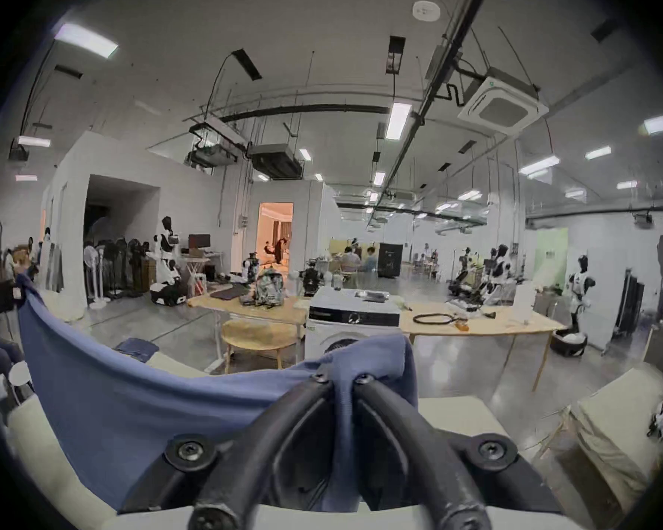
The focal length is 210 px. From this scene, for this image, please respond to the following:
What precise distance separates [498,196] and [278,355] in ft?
22.312

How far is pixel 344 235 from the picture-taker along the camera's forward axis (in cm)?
877.3

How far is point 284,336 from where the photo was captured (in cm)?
171.3

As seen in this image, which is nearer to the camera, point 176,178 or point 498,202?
point 176,178

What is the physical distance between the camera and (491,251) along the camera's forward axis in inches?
165.70

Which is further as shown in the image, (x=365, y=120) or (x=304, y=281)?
(x=365, y=120)

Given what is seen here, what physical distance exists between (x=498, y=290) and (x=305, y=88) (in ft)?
20.739

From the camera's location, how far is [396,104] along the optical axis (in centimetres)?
251.5

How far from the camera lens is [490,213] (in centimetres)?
517.1

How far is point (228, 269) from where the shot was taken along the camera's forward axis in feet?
18.714

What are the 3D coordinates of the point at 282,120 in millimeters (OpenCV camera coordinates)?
(-1663, -4851, 5949)

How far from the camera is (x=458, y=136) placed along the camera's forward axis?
5.373 meters

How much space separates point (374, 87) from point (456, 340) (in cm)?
571.2

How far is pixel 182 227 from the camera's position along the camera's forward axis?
4520 mm

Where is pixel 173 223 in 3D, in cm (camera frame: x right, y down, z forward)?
(-386.0, -104.9, 419.6)

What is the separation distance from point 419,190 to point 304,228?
593.0 cm

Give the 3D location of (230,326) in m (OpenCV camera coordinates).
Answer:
(-0.939, 0.561, 1.766)

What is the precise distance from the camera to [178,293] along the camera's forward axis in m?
3.093

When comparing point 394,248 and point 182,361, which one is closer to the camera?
point 182,361

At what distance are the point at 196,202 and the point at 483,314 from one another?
6.418 m

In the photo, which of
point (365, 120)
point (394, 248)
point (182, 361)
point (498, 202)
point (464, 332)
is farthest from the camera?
point (394, 248)

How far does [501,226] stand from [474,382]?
5193 millimetres

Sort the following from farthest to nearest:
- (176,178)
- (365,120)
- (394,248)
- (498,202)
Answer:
(394,248) > (365,120) > (498,202) > (176,178)
